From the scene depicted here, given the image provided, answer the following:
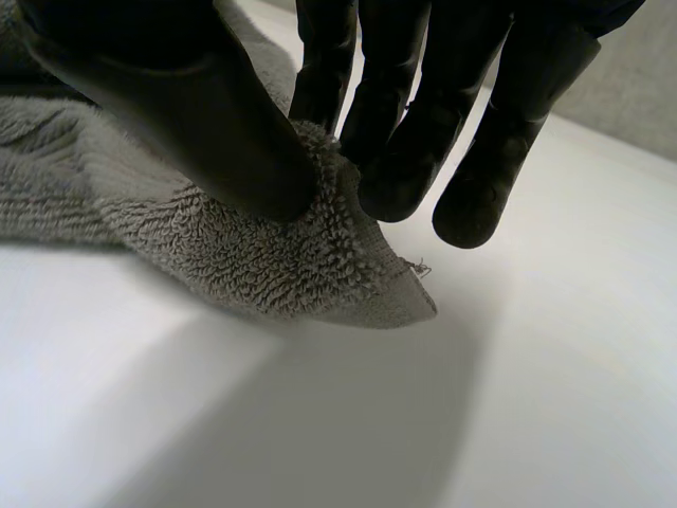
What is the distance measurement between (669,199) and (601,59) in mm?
237

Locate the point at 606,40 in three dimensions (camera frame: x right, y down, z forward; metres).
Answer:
(0.361, -0.279, 0.548)

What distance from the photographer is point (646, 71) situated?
1.764ft

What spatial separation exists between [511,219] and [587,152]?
232 mm

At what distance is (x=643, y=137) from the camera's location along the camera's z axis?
1.852ft

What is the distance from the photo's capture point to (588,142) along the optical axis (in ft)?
1.75

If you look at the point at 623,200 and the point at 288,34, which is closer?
the point at 623,200

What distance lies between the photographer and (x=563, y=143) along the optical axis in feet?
1.69

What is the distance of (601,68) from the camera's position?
0.56 meters

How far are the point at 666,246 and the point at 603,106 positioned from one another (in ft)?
0.99

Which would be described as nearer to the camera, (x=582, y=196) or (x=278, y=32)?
(x=582, y=196)

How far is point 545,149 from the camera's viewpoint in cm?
49.3

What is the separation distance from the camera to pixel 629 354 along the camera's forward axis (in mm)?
264

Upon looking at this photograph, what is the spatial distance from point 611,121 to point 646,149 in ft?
0.20

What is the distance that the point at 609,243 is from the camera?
1.147 ft

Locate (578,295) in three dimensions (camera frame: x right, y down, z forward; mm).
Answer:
(174, 32, 295)

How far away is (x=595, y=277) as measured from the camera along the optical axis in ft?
1.03

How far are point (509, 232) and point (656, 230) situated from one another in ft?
0.52

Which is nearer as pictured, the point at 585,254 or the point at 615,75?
the point at 585,254

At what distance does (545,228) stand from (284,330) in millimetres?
254

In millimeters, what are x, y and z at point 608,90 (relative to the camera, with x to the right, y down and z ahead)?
(376, -220, 566)
